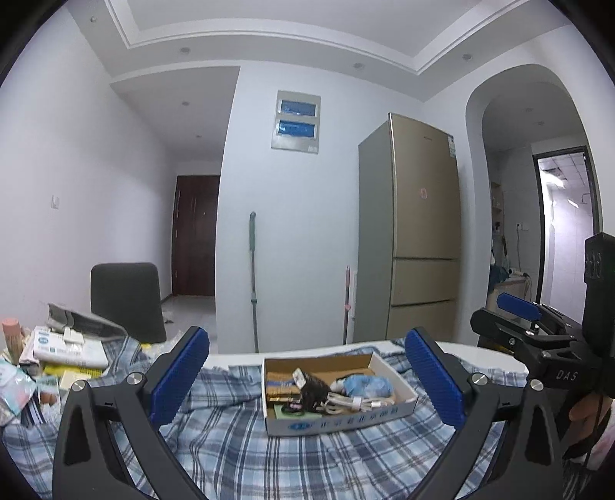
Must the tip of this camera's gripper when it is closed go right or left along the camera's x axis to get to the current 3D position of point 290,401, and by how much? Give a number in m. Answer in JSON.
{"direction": "left", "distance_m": 0.026}

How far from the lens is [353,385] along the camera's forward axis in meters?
0.344

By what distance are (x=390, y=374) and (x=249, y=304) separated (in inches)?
47.53

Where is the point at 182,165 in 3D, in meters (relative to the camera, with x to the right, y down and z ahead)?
(-2.264, -1.701, 3.606)

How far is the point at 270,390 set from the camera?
1.101ft

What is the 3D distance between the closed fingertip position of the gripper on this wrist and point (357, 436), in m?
0.272

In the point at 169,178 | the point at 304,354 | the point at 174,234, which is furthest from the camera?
the point at 174,234

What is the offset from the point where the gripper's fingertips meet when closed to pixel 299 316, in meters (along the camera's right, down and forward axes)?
(-0.053, 0.349, 1.431)

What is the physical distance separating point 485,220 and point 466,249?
11.36 inches

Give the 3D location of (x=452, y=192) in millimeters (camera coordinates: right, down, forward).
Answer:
(897, -413, 1213)

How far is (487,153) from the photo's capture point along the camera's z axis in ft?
6.579

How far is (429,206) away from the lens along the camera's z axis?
1.175 m

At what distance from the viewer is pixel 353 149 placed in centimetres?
158.2

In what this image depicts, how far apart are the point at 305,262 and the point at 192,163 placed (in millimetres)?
3418

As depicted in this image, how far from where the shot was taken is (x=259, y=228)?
147.6 centimetres

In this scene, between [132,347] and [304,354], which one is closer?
[132,347]

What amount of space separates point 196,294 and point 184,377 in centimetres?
422.8

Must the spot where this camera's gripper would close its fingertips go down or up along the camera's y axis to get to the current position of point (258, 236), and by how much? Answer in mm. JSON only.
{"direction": "up", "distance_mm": 183}

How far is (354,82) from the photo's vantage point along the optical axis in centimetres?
155.6

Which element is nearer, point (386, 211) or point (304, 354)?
point (304, 354)

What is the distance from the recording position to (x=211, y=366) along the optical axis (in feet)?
1.471

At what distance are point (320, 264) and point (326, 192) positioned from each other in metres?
0.492

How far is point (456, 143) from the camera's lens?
1444mm

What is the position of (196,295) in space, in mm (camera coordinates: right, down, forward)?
(-1955, 635, 3833)

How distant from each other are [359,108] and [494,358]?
1858mm

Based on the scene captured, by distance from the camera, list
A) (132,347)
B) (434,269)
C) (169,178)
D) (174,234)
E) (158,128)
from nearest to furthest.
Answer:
1. (132,347)
2. (434,269)
3. (158,128)
4. (169,178)
5. (174,234)

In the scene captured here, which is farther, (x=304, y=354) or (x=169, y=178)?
(x=169, y=178)
